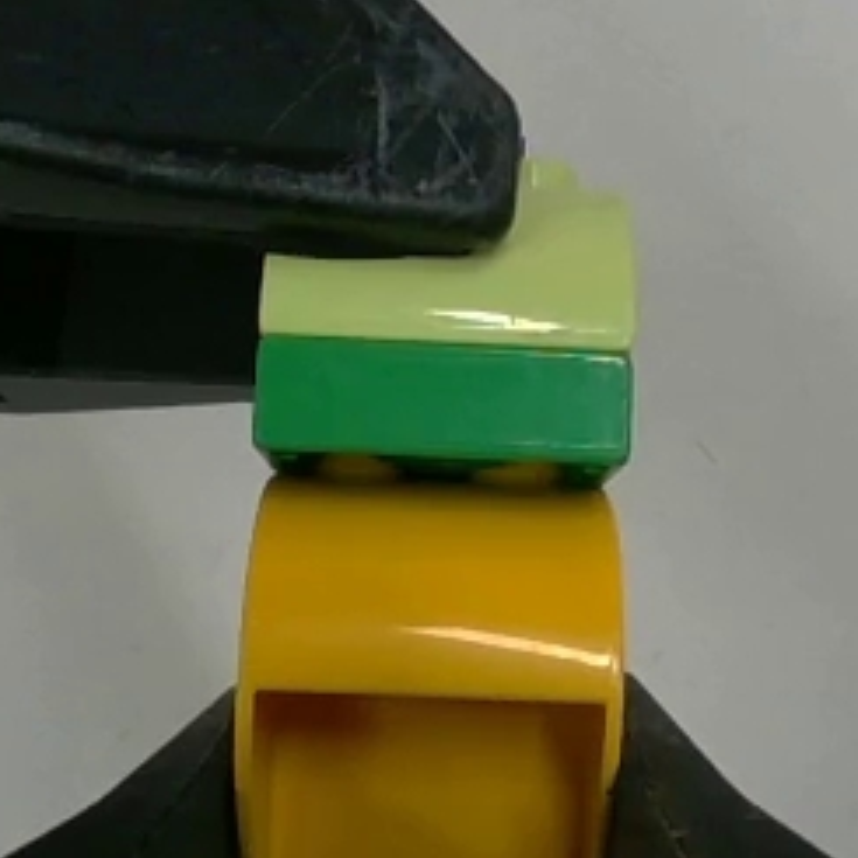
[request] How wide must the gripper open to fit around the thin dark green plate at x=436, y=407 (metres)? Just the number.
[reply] 0.010
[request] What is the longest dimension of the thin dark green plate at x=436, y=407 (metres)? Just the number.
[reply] 0.032
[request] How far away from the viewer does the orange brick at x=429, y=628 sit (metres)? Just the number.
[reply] 0.118
